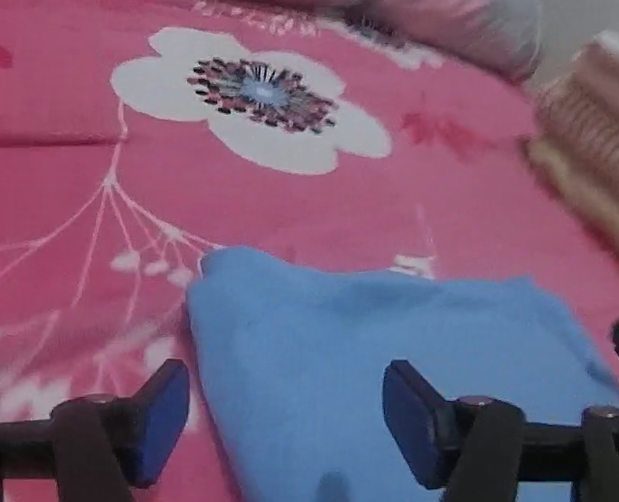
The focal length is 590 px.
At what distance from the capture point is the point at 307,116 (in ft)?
1.59

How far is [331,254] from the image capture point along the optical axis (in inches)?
13.21

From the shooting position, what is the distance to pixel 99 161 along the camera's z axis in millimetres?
319

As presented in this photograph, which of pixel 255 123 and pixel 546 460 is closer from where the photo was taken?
pixel 546 460

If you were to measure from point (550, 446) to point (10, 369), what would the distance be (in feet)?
0.58

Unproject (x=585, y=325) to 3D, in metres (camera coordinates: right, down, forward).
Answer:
(0.201, 0.055, 0.392)

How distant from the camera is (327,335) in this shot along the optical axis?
0.825 ft

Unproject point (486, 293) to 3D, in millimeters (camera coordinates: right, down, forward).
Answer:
(103, 25, 330)

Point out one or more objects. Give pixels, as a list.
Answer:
- blue garment [376,363]

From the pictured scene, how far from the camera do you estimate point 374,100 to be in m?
0.58

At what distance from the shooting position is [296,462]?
0.643 ft

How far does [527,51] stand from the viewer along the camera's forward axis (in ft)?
3.19

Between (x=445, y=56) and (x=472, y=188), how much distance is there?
482 millimetres

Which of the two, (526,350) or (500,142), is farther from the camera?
(500,142)

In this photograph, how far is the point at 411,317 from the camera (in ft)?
0.94

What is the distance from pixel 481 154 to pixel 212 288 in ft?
1.42

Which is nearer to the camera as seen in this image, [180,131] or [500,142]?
[180,131]

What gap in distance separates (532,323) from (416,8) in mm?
652
